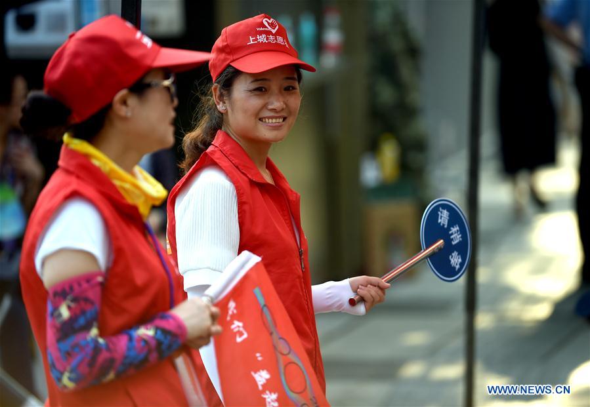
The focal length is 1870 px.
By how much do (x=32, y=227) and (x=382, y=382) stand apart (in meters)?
7.19

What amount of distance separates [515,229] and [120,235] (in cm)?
1376

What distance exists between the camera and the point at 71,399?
372cm

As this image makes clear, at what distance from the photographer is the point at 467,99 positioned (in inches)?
907

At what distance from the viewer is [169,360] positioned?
12.5ft

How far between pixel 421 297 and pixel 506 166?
2959mm

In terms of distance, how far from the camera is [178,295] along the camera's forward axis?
12.7 feet

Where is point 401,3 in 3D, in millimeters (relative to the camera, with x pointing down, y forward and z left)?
(-2102, 19594, -1116)

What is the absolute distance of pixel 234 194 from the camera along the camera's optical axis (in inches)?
173

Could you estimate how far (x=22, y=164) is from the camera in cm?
919

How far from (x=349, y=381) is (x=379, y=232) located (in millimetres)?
4715

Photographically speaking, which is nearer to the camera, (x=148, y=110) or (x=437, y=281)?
(x=148, y=110)

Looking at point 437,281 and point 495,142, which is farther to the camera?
point 495,142

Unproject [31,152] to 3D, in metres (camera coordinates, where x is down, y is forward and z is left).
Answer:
(-0.26, 9.30, 1.31)

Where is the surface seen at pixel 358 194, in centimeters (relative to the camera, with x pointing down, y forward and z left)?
(-8, 1545, -53)

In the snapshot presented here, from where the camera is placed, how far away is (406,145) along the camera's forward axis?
16031 mm

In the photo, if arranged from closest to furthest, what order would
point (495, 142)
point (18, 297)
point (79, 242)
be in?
1. point (79, 242)
2. point (18, 297)
3. point (495, 142)

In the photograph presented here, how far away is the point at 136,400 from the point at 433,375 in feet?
22.6

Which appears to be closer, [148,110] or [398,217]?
[148,110]

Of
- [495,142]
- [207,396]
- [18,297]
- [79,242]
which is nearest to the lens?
[79,242]

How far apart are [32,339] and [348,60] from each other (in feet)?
22.3

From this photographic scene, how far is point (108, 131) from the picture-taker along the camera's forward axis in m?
3.78

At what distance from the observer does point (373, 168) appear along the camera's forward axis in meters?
15.7
